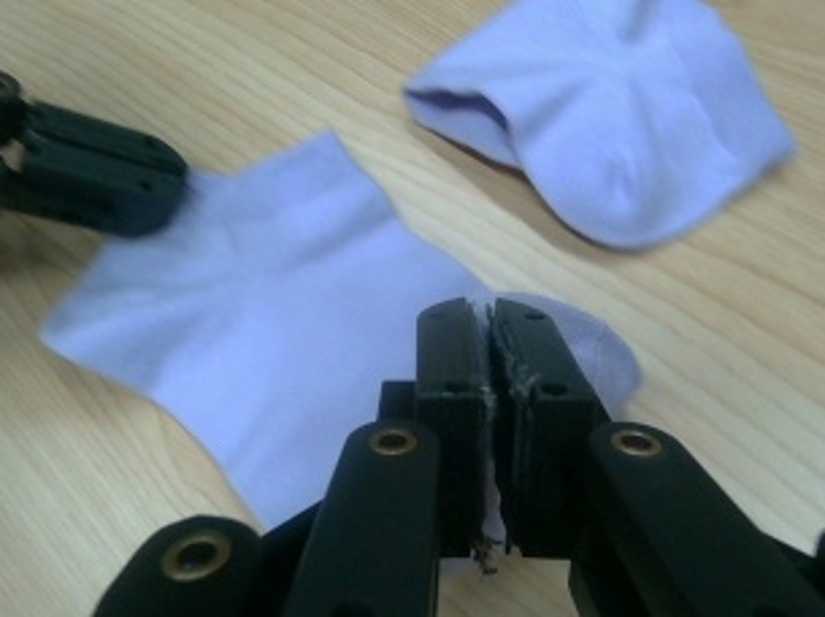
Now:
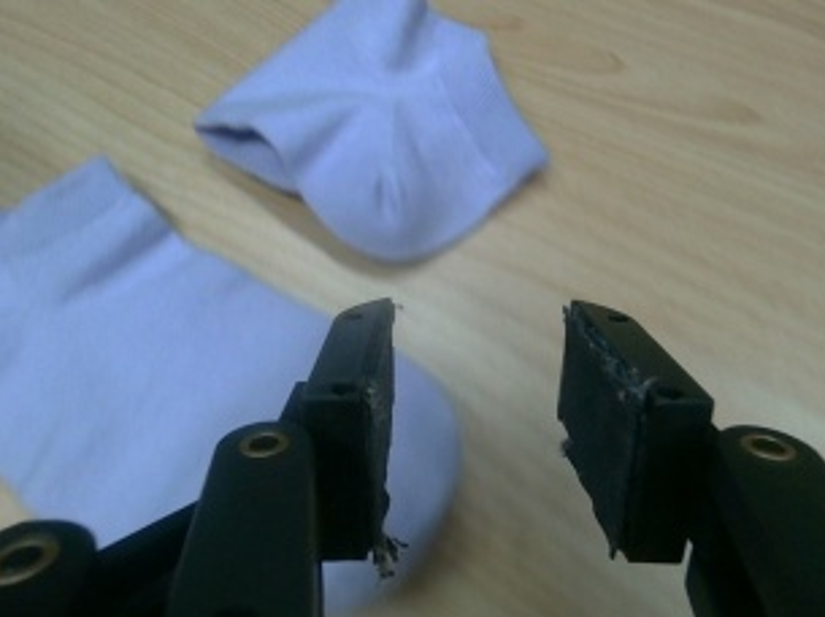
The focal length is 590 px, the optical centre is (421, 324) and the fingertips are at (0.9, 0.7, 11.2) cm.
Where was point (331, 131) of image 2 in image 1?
[562, 103]
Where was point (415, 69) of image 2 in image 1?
[648, 41]
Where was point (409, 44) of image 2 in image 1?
[643, 14]
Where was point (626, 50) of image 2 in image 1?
out of view
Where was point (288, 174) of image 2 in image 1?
[513, 147]
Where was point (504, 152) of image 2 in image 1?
[745, 139]
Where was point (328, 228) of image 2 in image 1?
[550, 208]
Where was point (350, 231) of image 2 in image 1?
[575, 212]
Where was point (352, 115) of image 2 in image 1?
[586, 87]
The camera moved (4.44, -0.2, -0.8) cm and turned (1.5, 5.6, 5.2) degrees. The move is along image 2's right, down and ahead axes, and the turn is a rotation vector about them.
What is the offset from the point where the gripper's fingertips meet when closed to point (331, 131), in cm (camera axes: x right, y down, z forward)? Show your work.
Same point in image 1: (562, 103)
Lens distortion: small
With the camera's turn undone = (562, 103) rotated by (-1.5, -5.6, -5.2) degrees = (482, 115)
Shift in x = 482 - 331 = 151 px
Pixels from centre = 482 - 421 = 61 px
Depth = (focal length * move right - pixels from centre * move ahead) / shift = (590 * 4.44 - 61 * (-0.8)) / 151 = (2619.6 - (-48.8)) / 151 = 2668.4 / 151 = 17.7 cm
Right of the camera = (x - centre x) * depth / focal length = (331 - 421) * 17.7 / 590 = -2.7 cm
Down from the camera = (y - centre y) * depth / focal length = (131 - 324) * 17.7 / 590 = -5.8 cm
From the fingertips = (right, down, depth) - fingertips = (-2.7, -5.8, 17.7) - (0.9, 0.7, 11.2) = (-3.6, -6.5, 6.5) cm
Would closing now pinch that exact spot? no
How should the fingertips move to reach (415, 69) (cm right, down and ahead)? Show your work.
Same point in image 1: (648, 41)
Lens distortion: small
With the camera's turn undone = (648, 41) rotated by (-1.5, -5.6, -5.2) degrees = (557, 52)
Shift in x = 557 - 415 = 142 px
Pixels from centre = 557 - 421 = 136 px
Depth = (focal length * move right - pixels from centre * move ahead) / shift = (590 * 4.44 - 136 * (-0.8)) / 142 = (2619.6 - (-108.8)) / 142 = 2728.4 / 142 = 19.2 cm
Right of the camera = (x - centre x) * depth / focal length = (415 - 421) * 19.2 / 590 = -0.2 cm
Down from the camera = (y - centre y) * depth / focal length = (69 - 324) * 19.2 / 590 = -8.3 cm
From the fingertips = (right, down, depth) - fingertips = (-0.2, -8.3, 19.2) - (0.9, 0.7, 11.2) = (-1.1, -9.0, 8.0) cm
Would closing now pinch that exact spot? no
